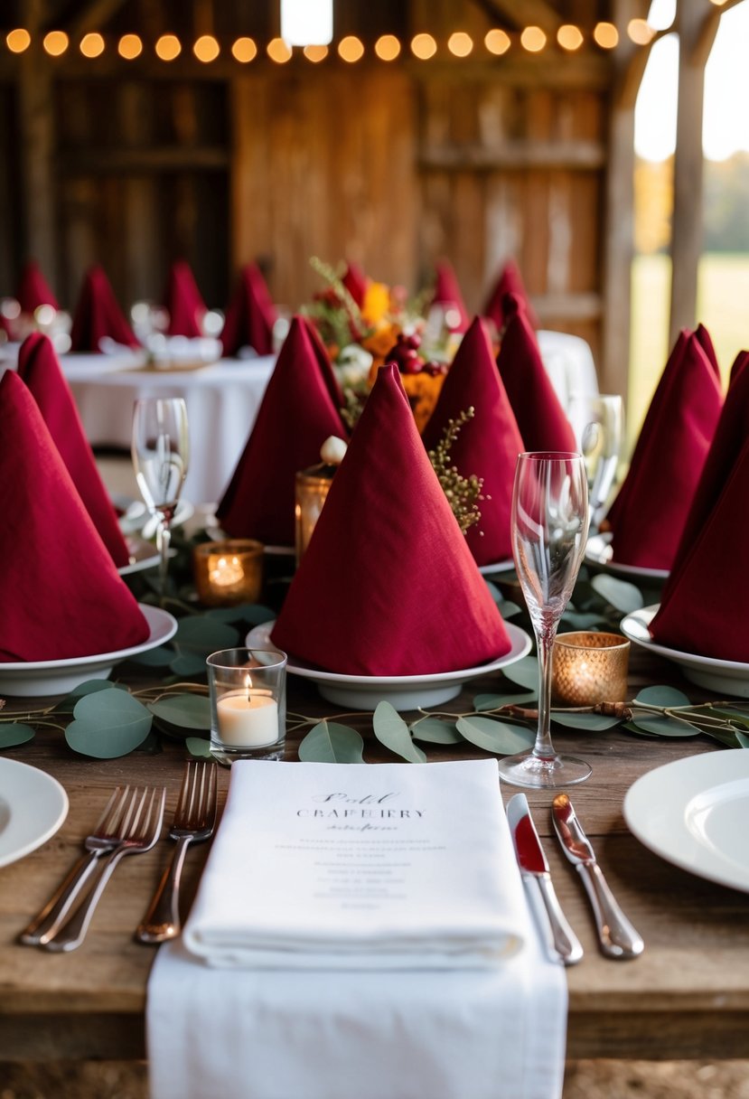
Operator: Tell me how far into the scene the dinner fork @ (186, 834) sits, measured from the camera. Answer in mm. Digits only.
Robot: 1092
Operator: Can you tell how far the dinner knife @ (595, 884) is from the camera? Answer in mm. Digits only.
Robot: 1035
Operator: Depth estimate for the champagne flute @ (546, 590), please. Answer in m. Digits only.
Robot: 1.175
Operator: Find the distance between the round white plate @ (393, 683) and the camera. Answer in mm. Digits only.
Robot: 1278
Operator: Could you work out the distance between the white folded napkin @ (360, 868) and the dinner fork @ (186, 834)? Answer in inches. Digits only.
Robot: 5.2
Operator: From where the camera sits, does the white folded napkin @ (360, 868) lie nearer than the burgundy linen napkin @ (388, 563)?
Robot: yes
